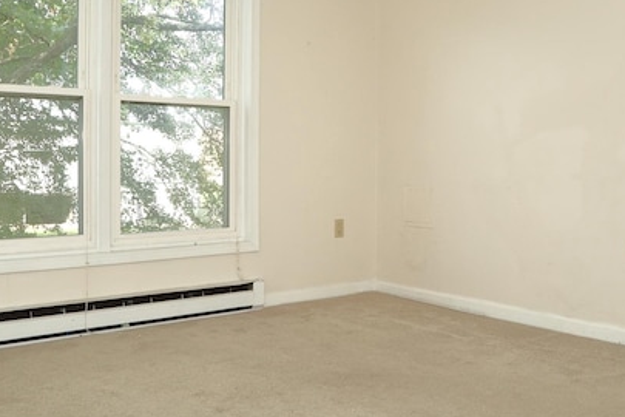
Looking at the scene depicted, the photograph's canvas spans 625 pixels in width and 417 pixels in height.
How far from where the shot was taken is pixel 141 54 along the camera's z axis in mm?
3895

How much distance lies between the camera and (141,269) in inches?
153

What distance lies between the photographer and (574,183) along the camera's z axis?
12.0 ft

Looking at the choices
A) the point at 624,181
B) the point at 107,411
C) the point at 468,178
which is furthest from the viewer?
the point at 468,178

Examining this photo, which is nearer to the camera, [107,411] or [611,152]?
[107,411]

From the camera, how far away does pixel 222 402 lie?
265 centimetres

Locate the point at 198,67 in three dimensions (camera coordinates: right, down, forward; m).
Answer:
(-0.68, -0.84, 4.11)

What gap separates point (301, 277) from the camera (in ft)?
14.9

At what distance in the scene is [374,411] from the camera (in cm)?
254

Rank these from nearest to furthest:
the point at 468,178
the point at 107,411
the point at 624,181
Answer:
the point at 107,411
the point at 624,181
the point at 468,178

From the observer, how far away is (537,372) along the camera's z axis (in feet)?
9.84

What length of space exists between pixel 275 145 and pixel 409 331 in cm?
145

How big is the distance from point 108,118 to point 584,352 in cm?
271

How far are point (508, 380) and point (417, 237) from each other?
179cm

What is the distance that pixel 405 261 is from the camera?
15.4 feet

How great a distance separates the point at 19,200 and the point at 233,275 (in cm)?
129

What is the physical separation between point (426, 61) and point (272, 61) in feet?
3.34

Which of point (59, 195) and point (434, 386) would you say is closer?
point (434, 386)

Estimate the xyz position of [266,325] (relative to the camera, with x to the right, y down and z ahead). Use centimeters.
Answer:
(-25, 64, 388)

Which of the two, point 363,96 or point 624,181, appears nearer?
point 624,181

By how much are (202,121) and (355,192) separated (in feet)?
4.03

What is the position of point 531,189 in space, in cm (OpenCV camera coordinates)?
(124, -11, 387)

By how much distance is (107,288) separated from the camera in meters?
3.78
